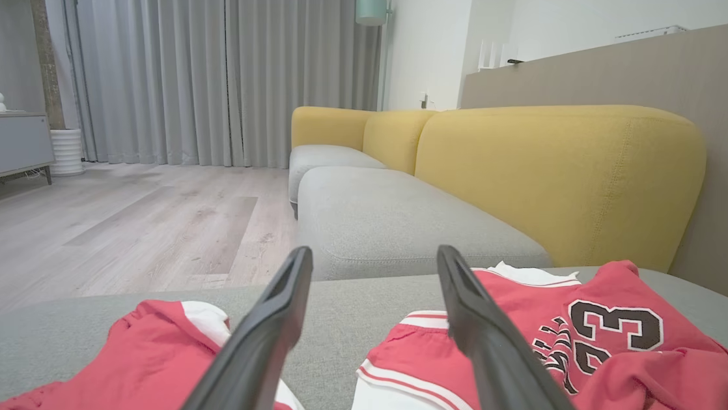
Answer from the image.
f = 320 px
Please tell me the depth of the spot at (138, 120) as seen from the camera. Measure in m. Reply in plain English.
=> The z-distance from the camera to the spot at (138, 120) is 3.18 m.
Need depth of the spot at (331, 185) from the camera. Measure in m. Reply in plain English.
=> Measured from the camera, the spot at (331, 185) is 1.13 m away.
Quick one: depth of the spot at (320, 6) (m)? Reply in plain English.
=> The z-distance from the camera to the spot at (320, 6) is 3.30 m.
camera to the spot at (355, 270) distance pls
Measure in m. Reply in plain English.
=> The spot at (355, 270) lies at roughly 0.61 m from the camera.
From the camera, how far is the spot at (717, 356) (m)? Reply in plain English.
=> The image puts the spot at (717, 356) at a depth of 0.23 m.
